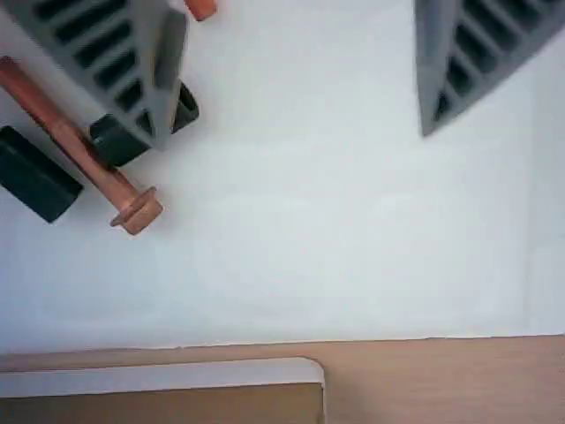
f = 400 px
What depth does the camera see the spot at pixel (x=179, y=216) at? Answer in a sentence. Seen from the camera, the spot at pixel (x=179, y=216) lies at a depth of 0.218 m.
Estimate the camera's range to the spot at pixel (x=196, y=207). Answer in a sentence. In this image, the depth of the spot at pixel (x=196, y=207) is roughly 0.217 m.
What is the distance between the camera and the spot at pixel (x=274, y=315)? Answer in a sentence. In this image, the depth of the spot at pixel (x=274, y=315) is roughly 0.226 m.
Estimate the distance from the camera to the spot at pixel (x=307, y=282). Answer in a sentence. Along the camera's viewing axis, the spot at pixel (x=307, y=282) is 0.225 m out.
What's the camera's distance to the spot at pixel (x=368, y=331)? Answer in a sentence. The spot at pixel (x=368, y=331) has a depth from the camera of 0.225 m.
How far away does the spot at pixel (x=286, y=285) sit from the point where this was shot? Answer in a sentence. The z-distance from the camera to the spot at pixel (x=286, y=285) is 0.225 m.
